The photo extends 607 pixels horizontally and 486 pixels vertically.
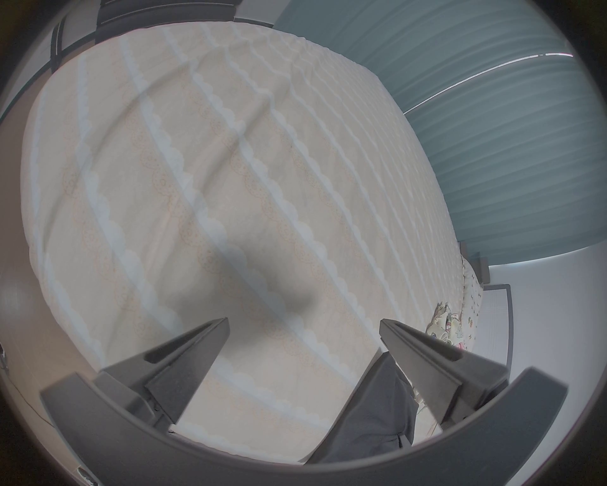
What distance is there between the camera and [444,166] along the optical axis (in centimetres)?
101.9

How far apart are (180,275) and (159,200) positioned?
0.064m

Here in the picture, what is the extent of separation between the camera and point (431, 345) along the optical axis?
0.051 m

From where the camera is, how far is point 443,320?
381 mm

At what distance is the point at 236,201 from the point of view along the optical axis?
146 mm

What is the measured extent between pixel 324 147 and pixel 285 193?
117 millimetres

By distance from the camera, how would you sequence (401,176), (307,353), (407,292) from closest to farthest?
(307,353) < (407,292) < (401,176)

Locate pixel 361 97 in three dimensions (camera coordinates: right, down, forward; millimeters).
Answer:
(182, -448, 388)

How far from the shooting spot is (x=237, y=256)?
0.457ft

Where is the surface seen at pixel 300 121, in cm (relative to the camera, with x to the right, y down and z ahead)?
(-0.3, -18.1, 21.0)

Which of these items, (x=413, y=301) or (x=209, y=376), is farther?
(x=413, y=301)

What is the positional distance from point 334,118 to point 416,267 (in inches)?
15.18

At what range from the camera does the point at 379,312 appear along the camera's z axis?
242mm

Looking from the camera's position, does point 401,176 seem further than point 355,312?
Yes

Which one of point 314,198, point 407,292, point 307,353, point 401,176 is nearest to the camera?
point 307,353

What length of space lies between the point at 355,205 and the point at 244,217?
17.2 centimetres

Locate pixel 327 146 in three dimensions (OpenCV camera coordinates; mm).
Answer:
(38, -150, 232)

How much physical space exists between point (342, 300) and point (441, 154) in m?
1.547

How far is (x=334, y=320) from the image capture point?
0.188 m

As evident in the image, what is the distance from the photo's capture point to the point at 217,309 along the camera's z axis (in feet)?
0.397

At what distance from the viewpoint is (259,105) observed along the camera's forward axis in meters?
0.172

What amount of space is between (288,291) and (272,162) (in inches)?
5.56

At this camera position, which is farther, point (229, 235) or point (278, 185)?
point (278, 185)
